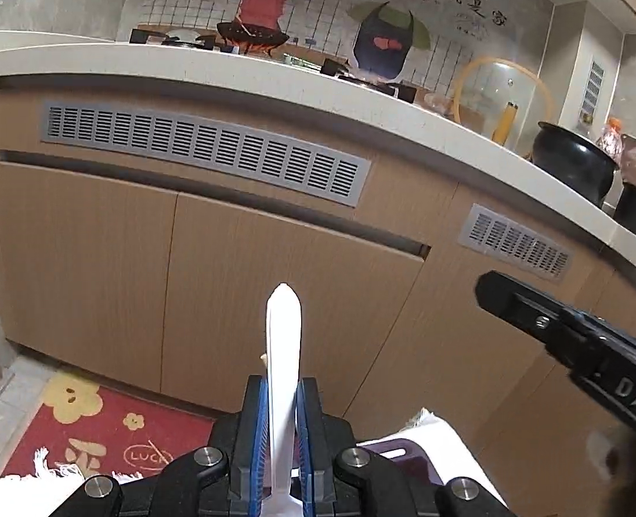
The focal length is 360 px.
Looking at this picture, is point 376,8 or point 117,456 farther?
point 376,8

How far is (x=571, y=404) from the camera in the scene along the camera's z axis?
0.60 metres

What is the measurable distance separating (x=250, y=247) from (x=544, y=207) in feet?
1.84

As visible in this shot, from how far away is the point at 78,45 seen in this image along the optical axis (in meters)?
0.41

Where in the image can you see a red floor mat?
(112, 441)

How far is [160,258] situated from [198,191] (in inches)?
6.00

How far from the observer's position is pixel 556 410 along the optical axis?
0.64 m

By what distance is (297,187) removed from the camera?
57.1 cm

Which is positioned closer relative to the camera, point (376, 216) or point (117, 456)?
point (376, 216)

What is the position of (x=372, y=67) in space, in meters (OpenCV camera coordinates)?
(0.178, -0.594, 0.993)

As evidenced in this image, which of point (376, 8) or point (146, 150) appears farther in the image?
point (376, 8)

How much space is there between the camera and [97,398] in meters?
0.78

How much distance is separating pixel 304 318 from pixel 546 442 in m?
0.65

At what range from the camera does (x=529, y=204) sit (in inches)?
22.94

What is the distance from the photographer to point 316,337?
2.297 ft

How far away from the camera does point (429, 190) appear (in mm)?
574

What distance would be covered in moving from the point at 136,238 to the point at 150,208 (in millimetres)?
70

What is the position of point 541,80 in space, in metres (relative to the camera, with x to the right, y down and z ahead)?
(0.783, -0.632, 0.950)

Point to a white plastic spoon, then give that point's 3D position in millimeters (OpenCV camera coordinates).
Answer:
[282, 365], at (-12, 36, 117)
